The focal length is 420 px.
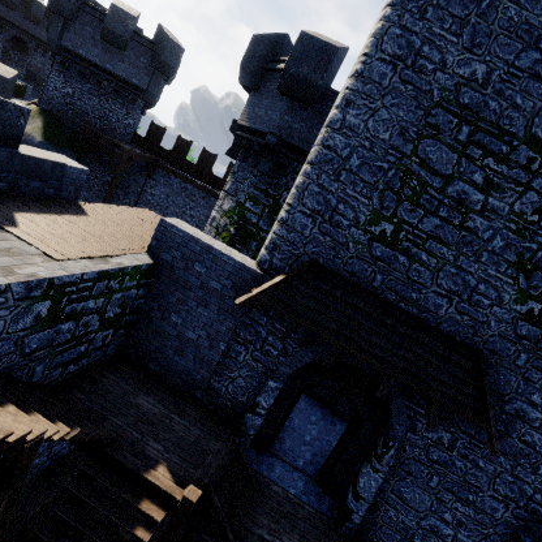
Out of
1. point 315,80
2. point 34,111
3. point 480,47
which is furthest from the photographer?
point 34,111

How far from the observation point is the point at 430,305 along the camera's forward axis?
9454 millimetres

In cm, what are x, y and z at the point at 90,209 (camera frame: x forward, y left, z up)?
(1209, 523, 176)

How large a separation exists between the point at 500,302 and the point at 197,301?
277 inches

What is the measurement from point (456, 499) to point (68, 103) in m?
26.3

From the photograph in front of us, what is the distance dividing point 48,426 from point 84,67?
76.9 ft

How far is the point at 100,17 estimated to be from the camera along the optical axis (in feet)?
75.0

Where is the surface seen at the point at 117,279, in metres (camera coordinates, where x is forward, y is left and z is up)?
(9.07, 3.36, -0.20)

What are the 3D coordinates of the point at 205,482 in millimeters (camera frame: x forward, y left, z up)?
(8071, 1312, -4223)

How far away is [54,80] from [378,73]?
2137cm

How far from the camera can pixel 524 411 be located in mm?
9200

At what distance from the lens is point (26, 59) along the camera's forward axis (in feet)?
130

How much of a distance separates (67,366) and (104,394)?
1.06 meters

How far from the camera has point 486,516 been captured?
9570 mm

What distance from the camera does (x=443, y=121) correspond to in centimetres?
909

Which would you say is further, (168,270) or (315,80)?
(315,80)

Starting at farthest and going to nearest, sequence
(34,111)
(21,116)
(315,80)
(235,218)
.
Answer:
1. (34,111)
2. (235,218)
3. (315,80)
4. (21,116)

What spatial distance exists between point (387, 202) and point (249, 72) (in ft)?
31.4

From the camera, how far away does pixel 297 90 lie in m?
13.7

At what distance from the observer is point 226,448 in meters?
9.49

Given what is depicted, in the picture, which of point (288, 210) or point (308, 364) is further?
point (308, 364)

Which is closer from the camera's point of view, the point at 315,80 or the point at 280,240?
the point at 280,240

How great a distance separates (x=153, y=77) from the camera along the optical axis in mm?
24274
